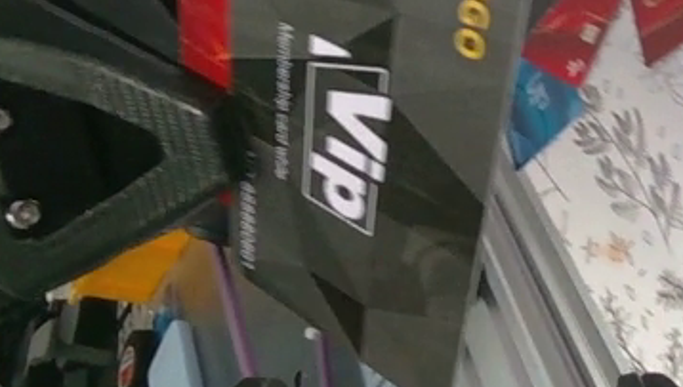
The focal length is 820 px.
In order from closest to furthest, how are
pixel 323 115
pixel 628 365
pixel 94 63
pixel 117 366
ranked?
pixel 323 115, pixel 94 63, pixel 628 365, pixel 117 366

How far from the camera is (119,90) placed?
6.06 inches

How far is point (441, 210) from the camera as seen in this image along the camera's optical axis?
118 mm

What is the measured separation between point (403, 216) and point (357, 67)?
0.92 inches

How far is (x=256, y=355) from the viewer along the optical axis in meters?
0.638

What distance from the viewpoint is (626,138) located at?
1.140ft

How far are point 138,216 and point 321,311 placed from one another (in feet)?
0.140

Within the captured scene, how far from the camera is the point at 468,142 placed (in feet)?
0.357

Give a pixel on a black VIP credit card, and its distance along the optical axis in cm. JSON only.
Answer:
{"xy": [372, 121], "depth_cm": 12.0}

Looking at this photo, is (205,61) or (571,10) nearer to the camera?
(205,61)

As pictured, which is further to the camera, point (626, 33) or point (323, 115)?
point (626, 33)

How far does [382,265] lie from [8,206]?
0.303ft

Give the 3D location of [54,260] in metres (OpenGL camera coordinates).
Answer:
(-0.060, -0.014, -0.184)

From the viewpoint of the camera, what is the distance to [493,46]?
0.327 feet

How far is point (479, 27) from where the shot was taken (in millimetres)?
100

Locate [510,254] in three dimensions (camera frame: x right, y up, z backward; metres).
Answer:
(0.084, -0.030, -0.402)

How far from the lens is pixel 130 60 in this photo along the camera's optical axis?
0.512 ft

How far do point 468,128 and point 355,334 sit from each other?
5.1cm
